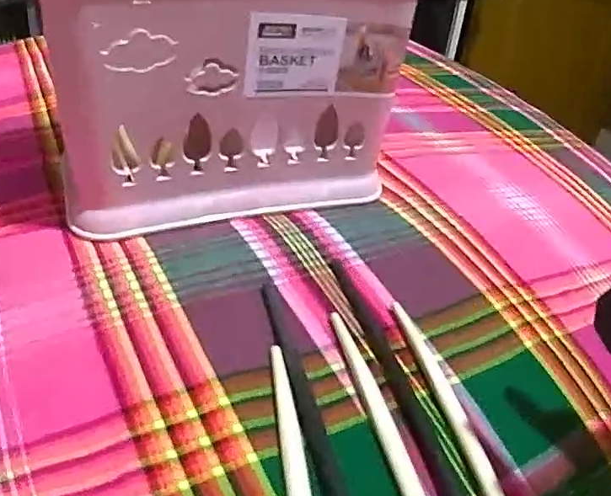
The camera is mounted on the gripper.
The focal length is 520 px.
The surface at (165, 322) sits 17 cm from the camera.
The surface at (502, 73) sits 151 cm from the camera.
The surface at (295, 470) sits 13 cm from the camera.
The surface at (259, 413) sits 15 cm from the camera.
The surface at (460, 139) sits 33 cm from the camera.
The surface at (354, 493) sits 13 cm from the camera.
